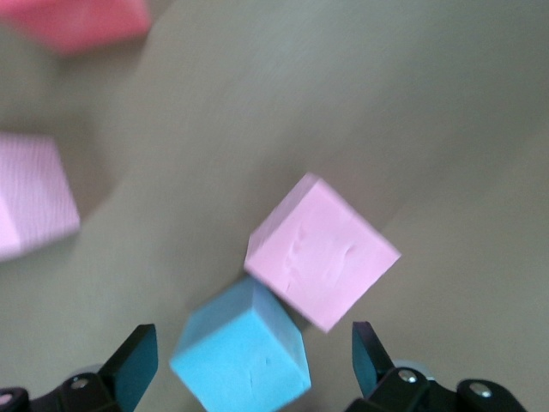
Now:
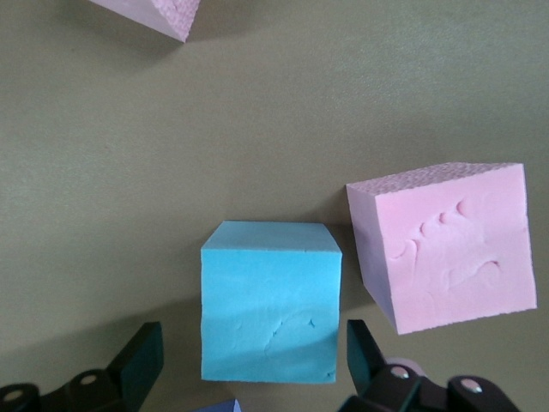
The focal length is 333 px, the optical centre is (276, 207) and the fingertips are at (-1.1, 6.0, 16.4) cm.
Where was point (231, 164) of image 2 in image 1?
[167, 272]
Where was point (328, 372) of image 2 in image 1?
[302, 382]
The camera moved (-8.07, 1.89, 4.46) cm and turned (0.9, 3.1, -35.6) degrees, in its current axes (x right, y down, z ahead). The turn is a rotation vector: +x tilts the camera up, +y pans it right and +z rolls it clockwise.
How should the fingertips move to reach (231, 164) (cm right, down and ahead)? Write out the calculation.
Same point in image 1: (167, 272)
Lens distortion: small
With the camera's turn undone = (167, 272) rotated by (-0.9, -3.1, 35.6) degrees = (128, 196)
Parallax in x = 128 - 231 = -103 px
Pixels from centre = 128 - 276 = -148 px
Depth = (focal length * move right - pixels from centre * move ahead) / parallax = (333 * (-8.07) - (-148) * 4.46) / (-103) = (-2687.31 - (-660.08)) / (-103) = -2027.23 / (-103) = 19.7 cm
Right of the camera = (x - centre x) * depth / focal length = (231 - 276) * 19.7 / 333 = -2.7 cm
Down from the camera = (y - centre y) * depth / focal length = (164 - 207) * 19.7 / 333 = -2.5 cm
From the fingertips = (right, down, depth) - fingertips = (-2.7, -2.5, 19.7) - (-1.1, 6.0, 16.4) = (-1.6, -8.5, 3.3) cm
Between the fingers? no
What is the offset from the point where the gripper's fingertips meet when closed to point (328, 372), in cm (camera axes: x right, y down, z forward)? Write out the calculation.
Same point in image 1: (302, 382)
Lens distortion: small
With the camera's turn undone = (302, 382) rotated by (-0.9, -3.1, 35.6) degrees = (175, 366)
Parallax in x = 175 - 328 = -153 px
Pixels from centre = 175 - 276 = -101 px
Depth = (focal length * move right - pixels from centre * move ahead) / parallax = (333 * (-8.07) - (-101) * 4.46) / (-153) = (-2687.31 - (-450.46)) / (-153) = -2236.85 / (-153) = 14.6 cm
Right of the camera = (x - centre x) * depth / focal length = (328 - 276) * 14.6 / 333 = 2.3 cm
Down from the camera = (y - centre y) * depth / focal length = (372 - 207) * 14.6 / 333 = 7.2 cm
From the fingertips = (right, down, depth) - fingertips = (2.3, 7.2, 14.6) - (-1.1, 6.0, 16.4) = (3.4, 1.2, -1.8) cm
Between the fingers? maybe
